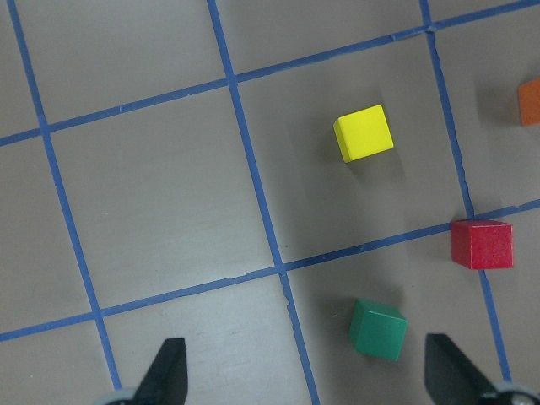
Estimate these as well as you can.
**What distance along the pointing axis separates the jaws from the green cube at (377,326) in cm?**
26.3 cm

**Which way is the yellow cube at (363,131) from the hand, and how far along each of the hand's axes in cm?**
8.4 cm right, 10.6 cm up and 27.8 cm forward

**Do you know how far the fingertips are from the red block at (483,245) in cm?**
34.6 cm

**Would lining up on the green cube at (377,326) mean heading right?**
Yes

